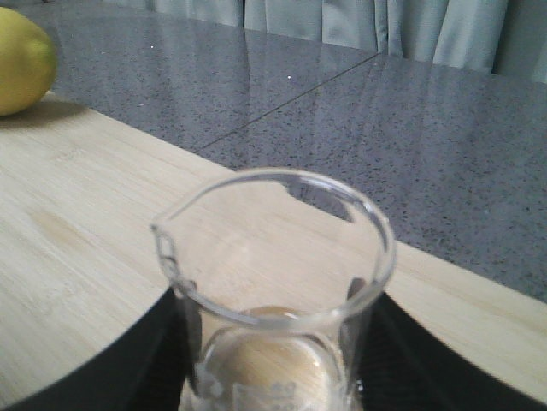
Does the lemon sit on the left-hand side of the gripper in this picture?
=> yes
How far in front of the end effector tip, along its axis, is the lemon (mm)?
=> 162
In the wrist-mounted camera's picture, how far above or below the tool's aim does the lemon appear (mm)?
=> up by 64
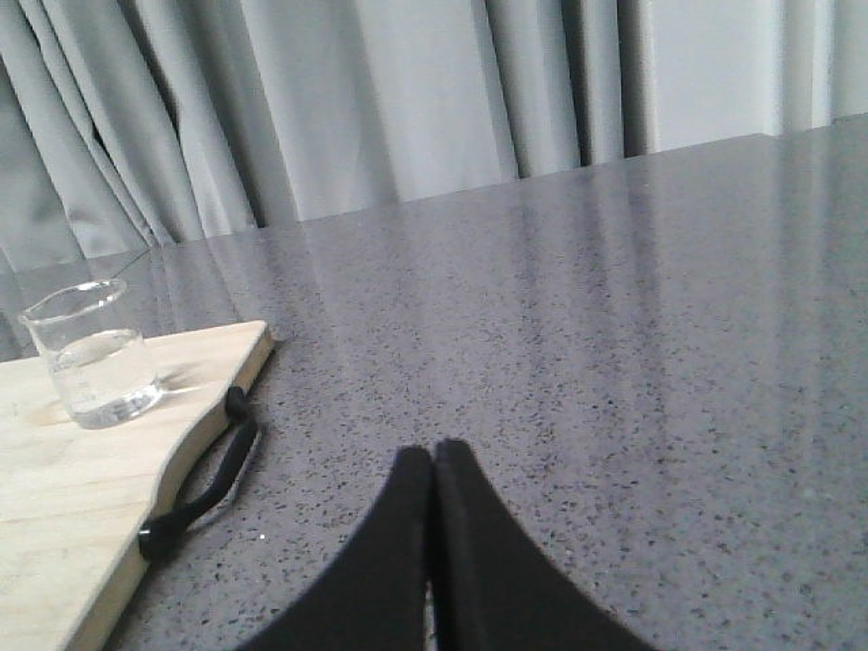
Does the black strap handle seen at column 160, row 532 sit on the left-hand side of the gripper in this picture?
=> yes
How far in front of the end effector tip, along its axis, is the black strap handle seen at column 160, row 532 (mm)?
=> 106
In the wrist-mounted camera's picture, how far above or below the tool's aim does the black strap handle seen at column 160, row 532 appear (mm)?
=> down by 92
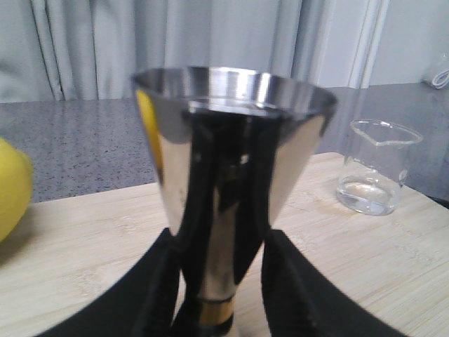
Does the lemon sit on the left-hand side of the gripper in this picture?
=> yes
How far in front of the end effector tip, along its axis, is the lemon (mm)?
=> 61
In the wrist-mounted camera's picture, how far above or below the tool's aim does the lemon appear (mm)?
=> up by 6
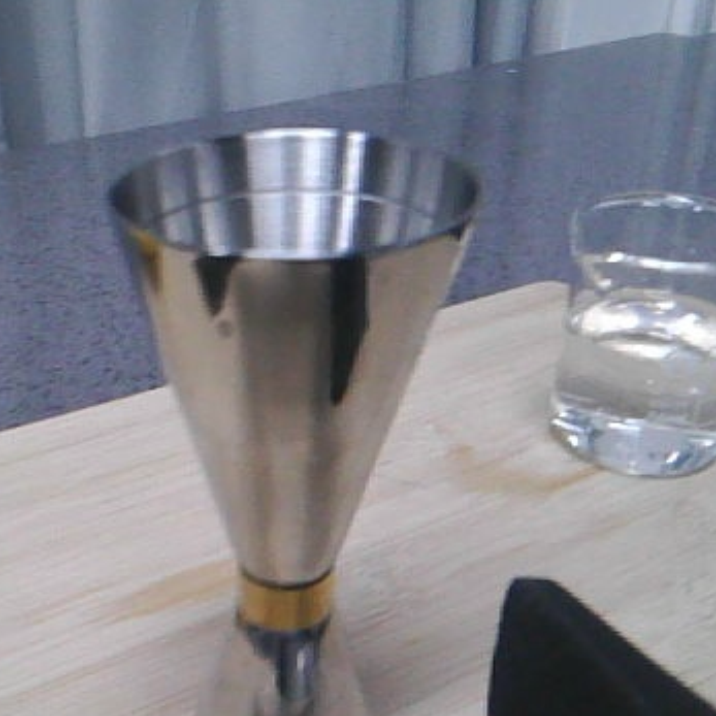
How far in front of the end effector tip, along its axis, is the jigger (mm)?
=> 8
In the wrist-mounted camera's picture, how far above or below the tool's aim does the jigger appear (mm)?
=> up by 35
